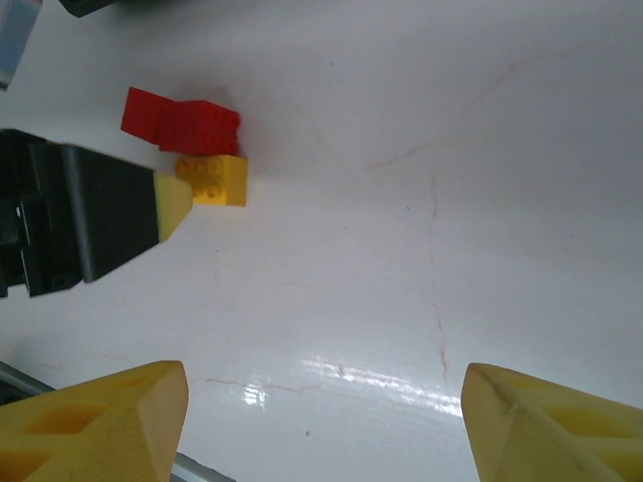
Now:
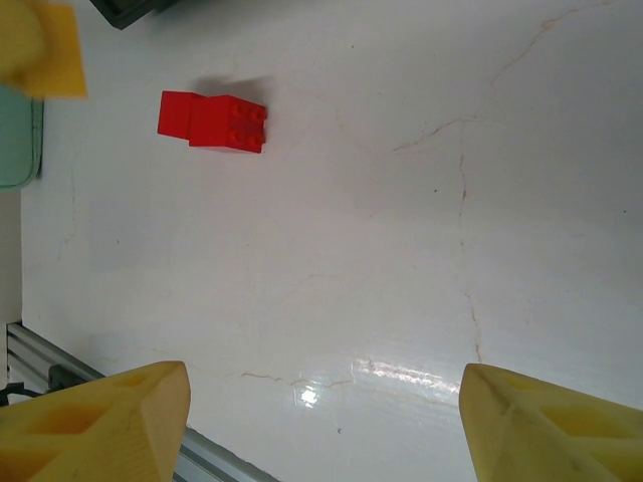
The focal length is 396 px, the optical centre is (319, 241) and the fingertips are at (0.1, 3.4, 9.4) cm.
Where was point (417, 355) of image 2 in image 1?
[386, 361]
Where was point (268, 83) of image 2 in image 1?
[242, 90]
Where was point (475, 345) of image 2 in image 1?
[441, 352]
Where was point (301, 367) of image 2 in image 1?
[270, 372]
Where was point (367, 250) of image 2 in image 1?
[340, 261]
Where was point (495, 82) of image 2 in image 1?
[466, 113]
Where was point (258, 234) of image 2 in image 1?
[229, 241]
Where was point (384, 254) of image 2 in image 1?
[357, 266]
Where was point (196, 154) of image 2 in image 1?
[161, 155]
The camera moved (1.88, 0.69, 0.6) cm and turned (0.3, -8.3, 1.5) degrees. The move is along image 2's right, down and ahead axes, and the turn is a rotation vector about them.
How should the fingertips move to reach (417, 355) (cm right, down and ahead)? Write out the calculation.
Same point in image 1: (386, 361)
Lens distortion: small
With the camera's turn undone = (386, 361) rotated by (-0.3, 8.3, -1.5) degrees = (450, 365)
Disparity in x = 450 − 417 = 33 px
Pixels from centre = 450 − 319 = 131 px
Depth = (focal length × move right − pixels from centre × move ahead) ÷ disparity = (396 × 1.88 − 131 × 0.6) ÷ 33 = (744.48 − 78.6) ÷ 33 = 665.88 ÷ 33 = 20.2 cm
Right of the camera = (x − centre x) × depth ÷ focal length = (417 − 319) × 20.2 ÷ 396 = 5.0 cm
Down from the camera = (y − centre y) × depth ÷ focal length = (355 − 241) × 20.2 ÷ 396 = 5.8 cm
Offset = (right, down, depth) − fingertips = (5.0, 5.8, 20.2) − (0.1, 3.4, 9.4) = (4.9, 2.4, 10.8) cm
Is that point where the fingertips would close? no
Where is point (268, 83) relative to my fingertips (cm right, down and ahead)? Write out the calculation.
Same point in image 1: (242, 90)
Lens distortion: small
With the camera's turn undone = (242, 90) rotated by (-0.3, 8.3, -1.5) degrees = (297, 96)
Disparity in x = 297 − 268 = 29 px
Pixels from centre = 297 − 319 = -22 px
Depth = (focal length × move right − pixels from centre × move ahead) ÷ disparity = (396 × 1.88 − (-22) × 0.6) ÷ 29 = (744.48 − (-13.2)) ÷ 29 = 757.68 ÷ 29 = 26.1 cm
Right of the camera = (x − centre x) × depth ÷ focal length = (268 − 319) × 26.1 ÷ 396 = -3.4 cm
Down from the camera = (y − centre y) × depth ÷ focal length = (83 − 241) × 26.1 ÷ 396 = -10.4 cm
Offset = (right, down, depth) − fingertips = (-3.4, -10.4, 26.1) − (0.1, 3.4, 9.4) = (-3.5, -13.8, 16.7) cm
Is that point where the fingertips would close? no
